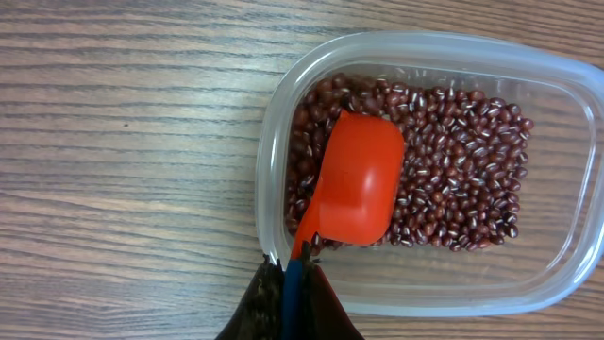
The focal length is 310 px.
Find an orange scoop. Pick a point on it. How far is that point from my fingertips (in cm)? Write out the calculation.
Where the fingertips would meet: at (298, 281), depth ~ 9.5 cm
Orange scoop: at (349, 212), depth ~ 13.2 cm
Ahead = object depth - fingertip depth = 13.2 - 9.5 = 3.7 cm
Right of the fingertips ~ 2.2 cm
Down from the fingertips ~ -1.6 cm
Distance = sqrt(ahead**2 + right**2 + down**2) = sqrt(3.7**2 + 2.2**2 + (-1.6)**2) = 4.6 cm
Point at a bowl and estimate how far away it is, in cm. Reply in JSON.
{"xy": [420, 281], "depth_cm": 21.8}
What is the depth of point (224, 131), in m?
0.184
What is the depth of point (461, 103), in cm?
16.1
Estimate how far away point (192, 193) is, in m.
0.188
